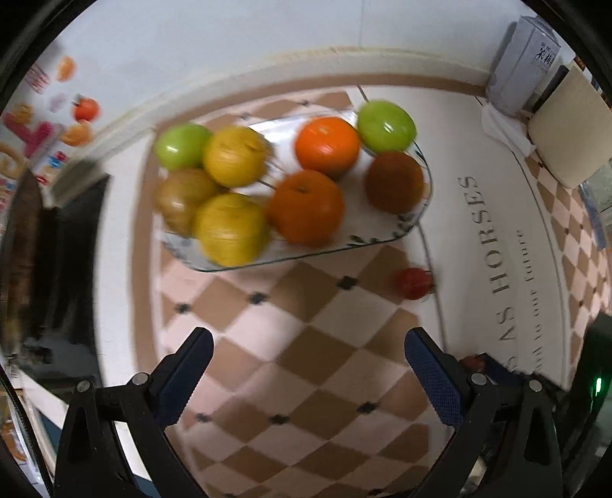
point column 365, row 286 camera distance: 21 centimeters
d(point column 365, row 286, point column 478, row 220): 16 centimeters
camera depth of point column 428, row 198: 20 centimeters
closer one (point column 297, row 233, point column 478, row 220): Point column 297, row 233
point column 428, row 198 → point column 312, row 214 length: 12 centimeters
estimated 3D distance, point column 285, row 449 to point column 297, row 233: 21 centimeters
point column 312, row 214 depth (from camera): 17 centimeters
point column 250, row 357 depth from viewpoint: 20 centimeters
